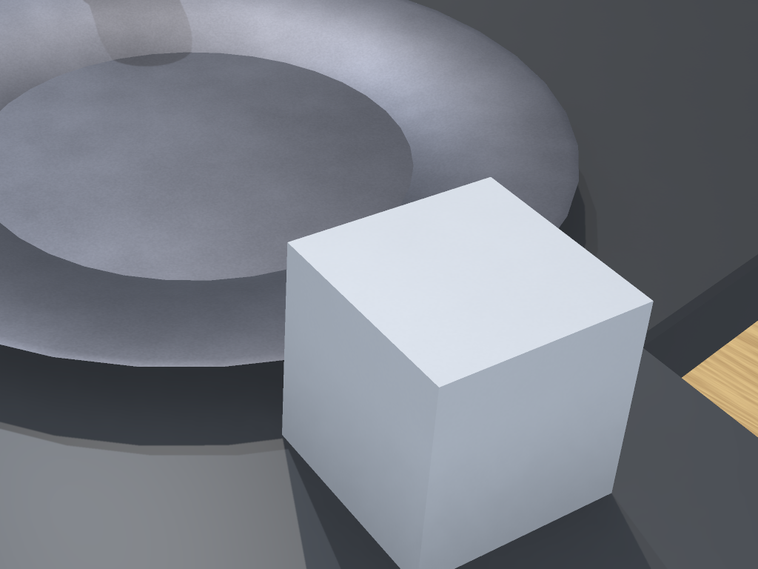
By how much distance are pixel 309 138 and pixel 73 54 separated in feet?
0.305

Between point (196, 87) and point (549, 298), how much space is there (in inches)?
8.28

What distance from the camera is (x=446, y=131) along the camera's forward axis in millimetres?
454

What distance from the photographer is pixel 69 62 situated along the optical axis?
18.95 inches

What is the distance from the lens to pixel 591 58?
0.520 m

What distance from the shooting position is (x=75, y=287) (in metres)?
0.373

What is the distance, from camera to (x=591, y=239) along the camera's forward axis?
0.424 metres

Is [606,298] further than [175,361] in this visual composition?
No

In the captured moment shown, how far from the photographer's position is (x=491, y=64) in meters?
0.481

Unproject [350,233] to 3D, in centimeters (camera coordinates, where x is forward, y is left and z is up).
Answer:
(31.7, 0.6, 1.1)

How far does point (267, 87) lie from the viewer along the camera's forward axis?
1.569ft

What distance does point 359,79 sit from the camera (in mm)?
484

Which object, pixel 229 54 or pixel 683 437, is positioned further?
pixel 229 54

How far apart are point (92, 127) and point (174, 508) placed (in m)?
0.168

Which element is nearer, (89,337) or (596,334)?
(596,334)

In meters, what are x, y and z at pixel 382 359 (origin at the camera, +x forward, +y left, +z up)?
(0.292, -0.001, -0.015)

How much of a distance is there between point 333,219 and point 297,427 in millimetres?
95

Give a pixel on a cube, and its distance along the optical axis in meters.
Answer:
(458, 371), 0.280 meters
